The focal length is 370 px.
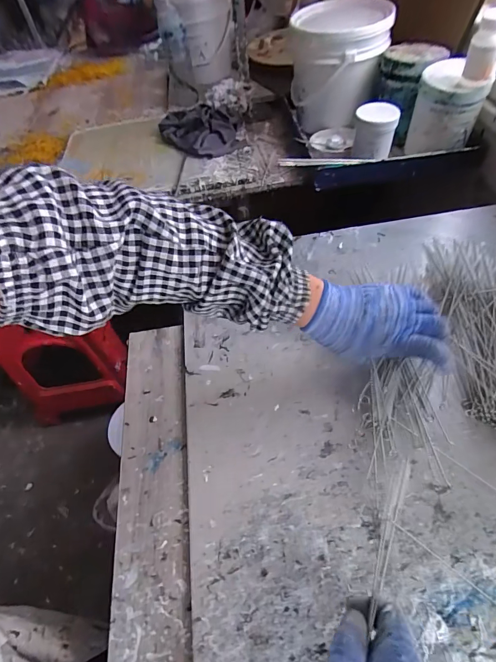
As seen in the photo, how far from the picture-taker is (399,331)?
380mm

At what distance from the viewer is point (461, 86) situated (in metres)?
0.665

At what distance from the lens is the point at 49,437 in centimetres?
122.0

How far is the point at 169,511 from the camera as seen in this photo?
37.5cm

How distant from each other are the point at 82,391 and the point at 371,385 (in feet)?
3.326

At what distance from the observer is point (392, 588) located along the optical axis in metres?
0.307

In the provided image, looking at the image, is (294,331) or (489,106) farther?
(489,106)

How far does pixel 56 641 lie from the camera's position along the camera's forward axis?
372mm

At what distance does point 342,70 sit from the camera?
76.9 cm

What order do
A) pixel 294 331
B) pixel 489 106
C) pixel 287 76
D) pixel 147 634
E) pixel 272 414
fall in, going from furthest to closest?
pixel 287 76
pixel 489 106
pixel 294 331
pixel 272 414
pixel 147 634

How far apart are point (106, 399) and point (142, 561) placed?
0.914 metres

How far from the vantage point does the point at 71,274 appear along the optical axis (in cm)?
26.4

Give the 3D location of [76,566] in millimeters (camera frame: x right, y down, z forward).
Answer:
(-473, 651, 955)

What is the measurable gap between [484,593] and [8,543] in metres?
1.193

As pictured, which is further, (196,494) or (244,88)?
(244,88)

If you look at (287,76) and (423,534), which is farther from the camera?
(287,76)

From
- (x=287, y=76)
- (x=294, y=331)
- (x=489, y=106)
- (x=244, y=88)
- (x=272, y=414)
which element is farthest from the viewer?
(x=287, y=76)

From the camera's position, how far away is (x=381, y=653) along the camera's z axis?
22.1cm

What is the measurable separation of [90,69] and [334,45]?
3.517ft

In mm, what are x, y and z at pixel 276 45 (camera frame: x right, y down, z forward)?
(85, -852, 1169)

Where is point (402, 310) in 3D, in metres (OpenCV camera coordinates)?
(0.162, -0.020, 0.388)

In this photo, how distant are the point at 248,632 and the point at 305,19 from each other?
1.084m

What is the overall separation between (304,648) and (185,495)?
0.571 ft
